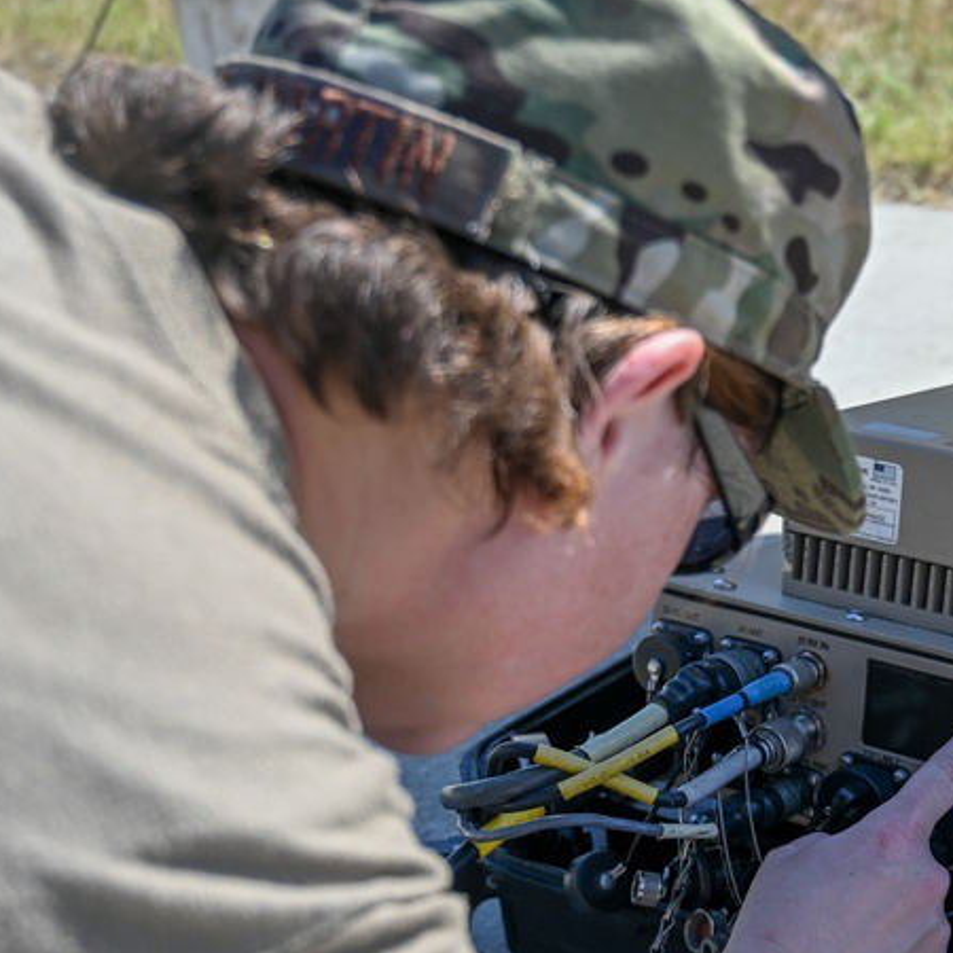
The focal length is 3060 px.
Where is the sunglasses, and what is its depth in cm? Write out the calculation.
Pixel: (729, 496)
Endpoints: (718, 566), (723, 414)
Apparent size = √((723 - 718)² + (566 - 414)²) = 152 px
True size ≈ 6.5 cm
Depth = focal length × true size / apparent size = 3060 × 6.5 / 152 = 130.9 cm
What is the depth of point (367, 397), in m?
1.054
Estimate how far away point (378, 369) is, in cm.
104.8
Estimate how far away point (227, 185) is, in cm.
104.8
